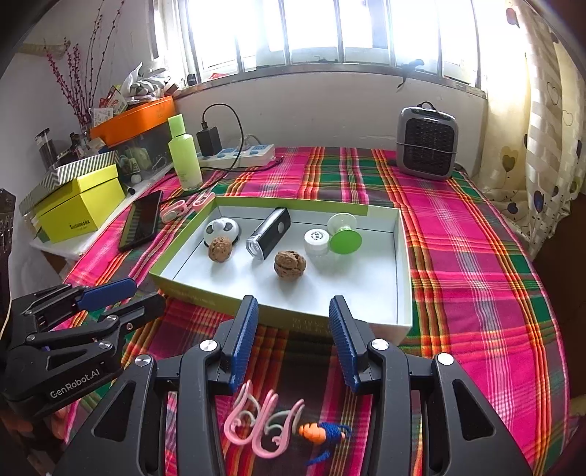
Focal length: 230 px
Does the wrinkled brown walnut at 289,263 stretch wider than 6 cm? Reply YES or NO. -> NO
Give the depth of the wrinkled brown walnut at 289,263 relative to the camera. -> about 20.3 cm
